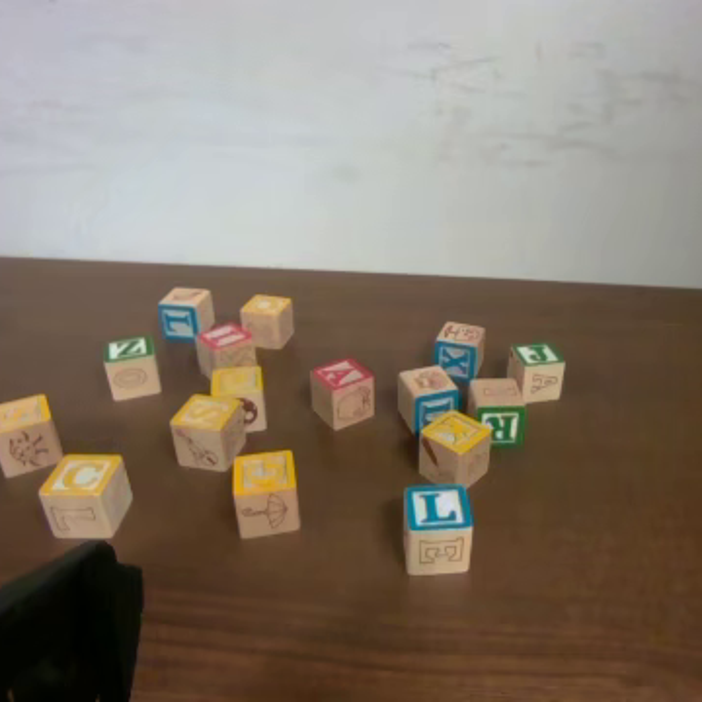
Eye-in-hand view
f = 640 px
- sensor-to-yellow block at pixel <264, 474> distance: 13 in
